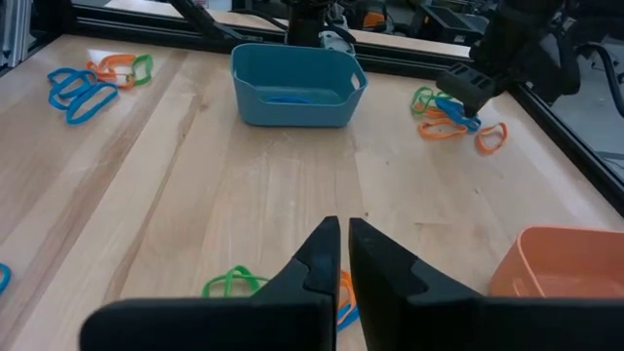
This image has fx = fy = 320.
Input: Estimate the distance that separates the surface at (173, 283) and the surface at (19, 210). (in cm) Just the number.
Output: 14.4
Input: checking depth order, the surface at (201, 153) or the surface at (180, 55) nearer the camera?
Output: surface at (201, 153)
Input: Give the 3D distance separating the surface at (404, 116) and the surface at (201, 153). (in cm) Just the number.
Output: 27.2
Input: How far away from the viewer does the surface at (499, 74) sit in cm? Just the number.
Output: 36.5
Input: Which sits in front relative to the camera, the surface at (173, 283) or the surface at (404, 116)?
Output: surface at (173, 283)
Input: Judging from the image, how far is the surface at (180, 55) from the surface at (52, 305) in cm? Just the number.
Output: 37.5
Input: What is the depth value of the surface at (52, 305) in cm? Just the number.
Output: 20.4
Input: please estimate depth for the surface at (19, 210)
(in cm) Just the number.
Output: 24.9
